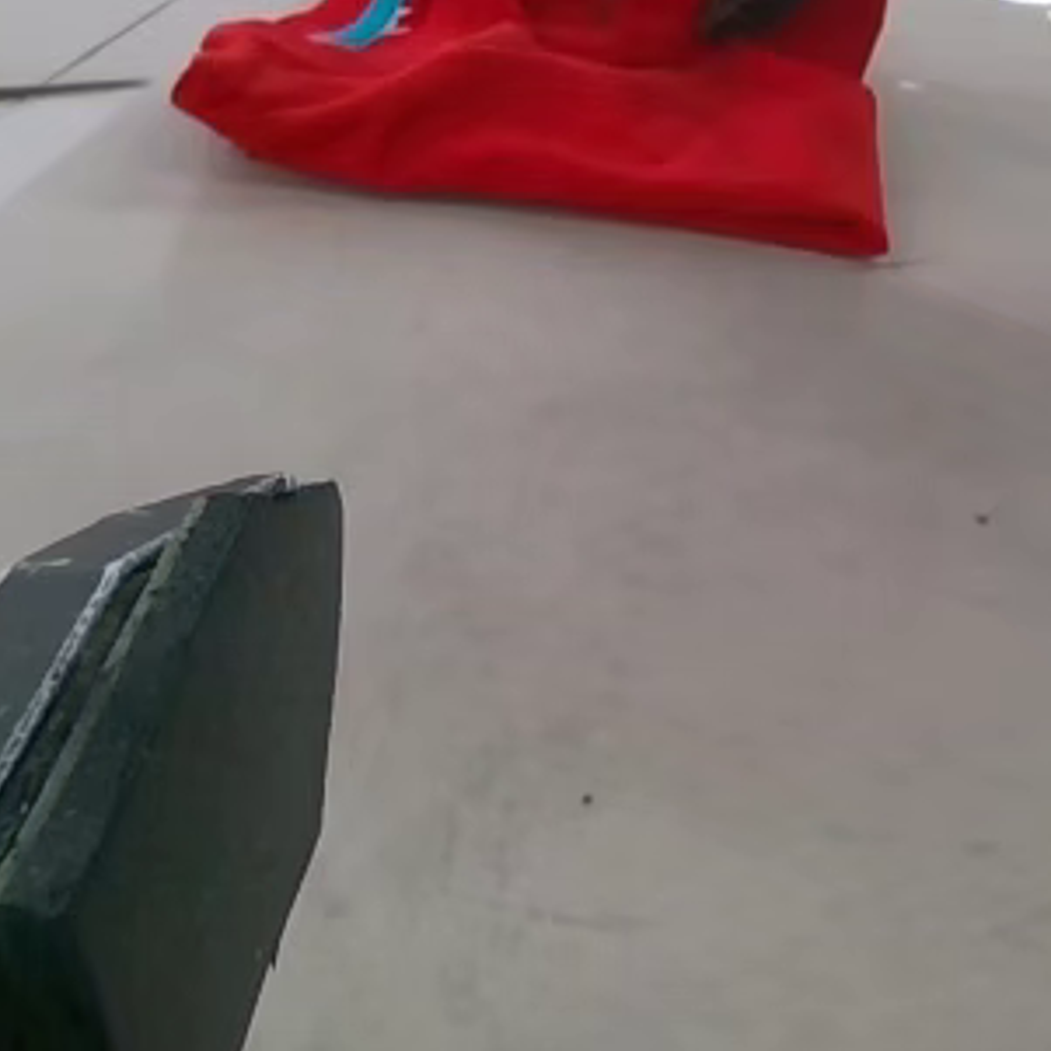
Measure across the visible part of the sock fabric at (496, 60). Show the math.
True size ≈ 20.2 cm
Opposite edges: (230, 24), (873, 113)
Size in the image = √((873 - 230)² + (113 - 24)²) = 649 px
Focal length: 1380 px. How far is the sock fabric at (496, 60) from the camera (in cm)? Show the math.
Depth = focal length · true size / size in the image = 1380 · 20.2 / 649 = 43.0 cm
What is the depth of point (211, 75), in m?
0.38
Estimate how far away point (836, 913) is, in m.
0.21
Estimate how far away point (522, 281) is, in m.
0.36
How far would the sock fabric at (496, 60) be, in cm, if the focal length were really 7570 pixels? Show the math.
Depth = focal length · true size / size in the image = 7570 · 20.2 / 649 = 235.6 cm
